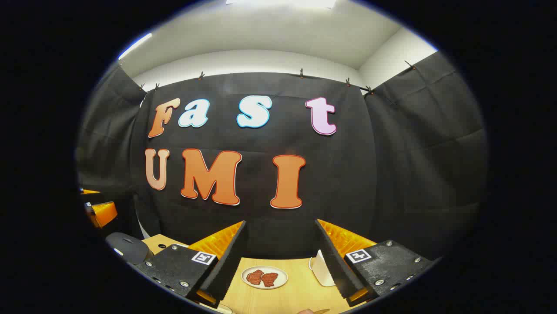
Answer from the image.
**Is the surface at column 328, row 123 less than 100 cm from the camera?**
Yep

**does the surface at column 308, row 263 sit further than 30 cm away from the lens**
Yep

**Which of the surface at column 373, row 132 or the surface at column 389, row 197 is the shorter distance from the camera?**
surface at column 389, row 197

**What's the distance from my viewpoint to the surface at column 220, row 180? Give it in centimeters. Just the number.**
68.2

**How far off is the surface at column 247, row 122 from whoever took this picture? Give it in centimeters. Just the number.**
74.4

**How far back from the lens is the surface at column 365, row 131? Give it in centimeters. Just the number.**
80.3

